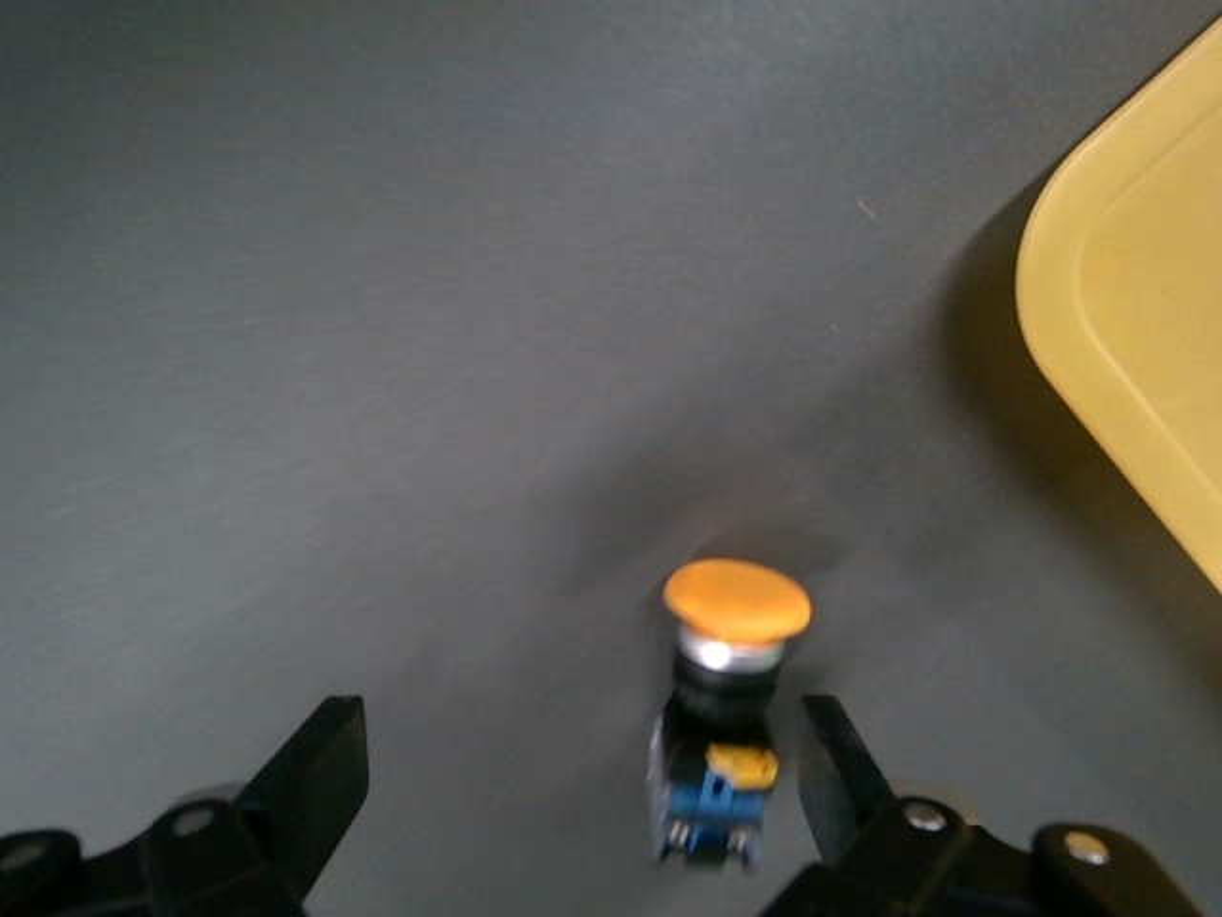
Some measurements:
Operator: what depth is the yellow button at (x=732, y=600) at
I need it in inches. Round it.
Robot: 8
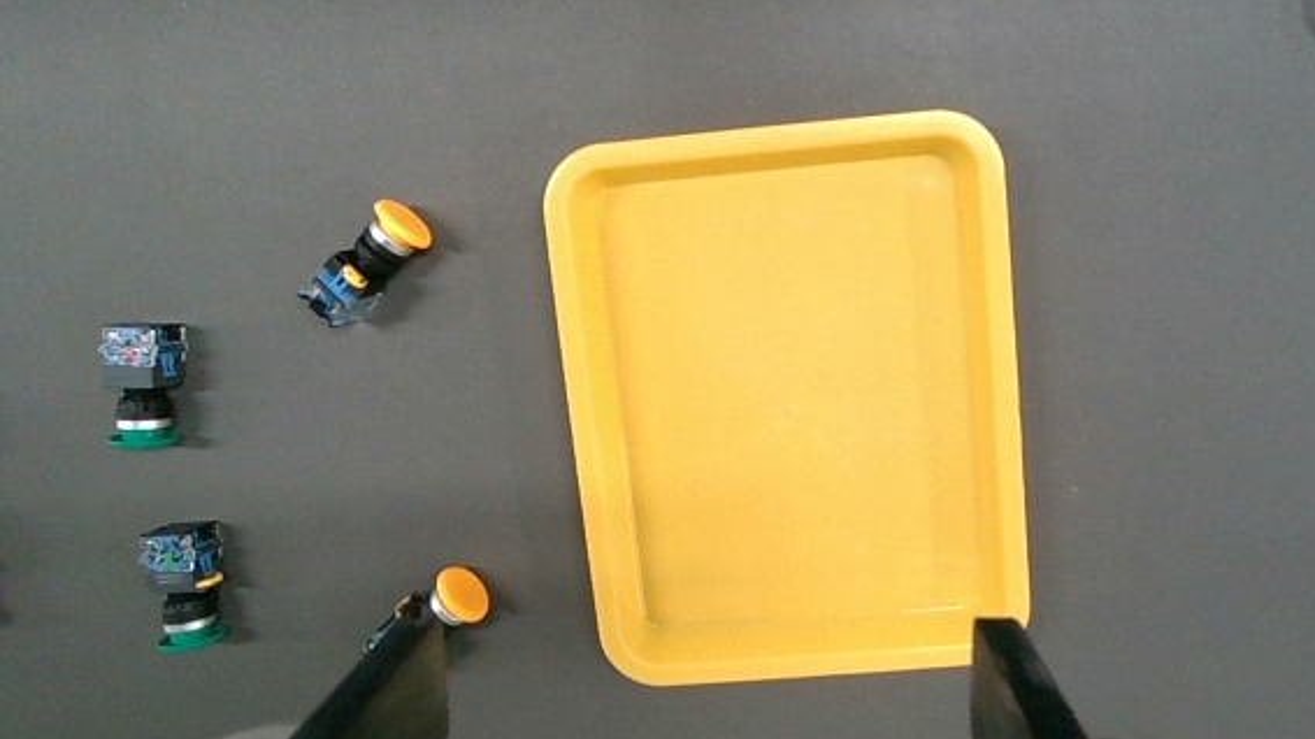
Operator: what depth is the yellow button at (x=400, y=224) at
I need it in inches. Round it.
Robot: 21
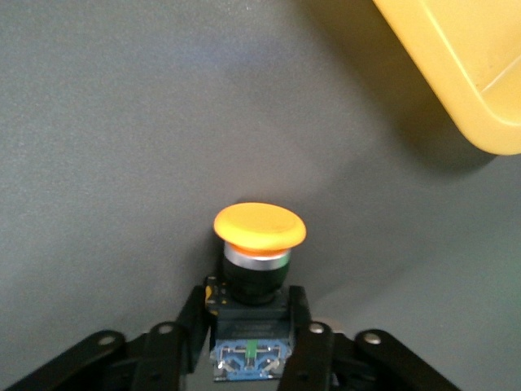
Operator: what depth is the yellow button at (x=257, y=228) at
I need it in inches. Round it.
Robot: 5
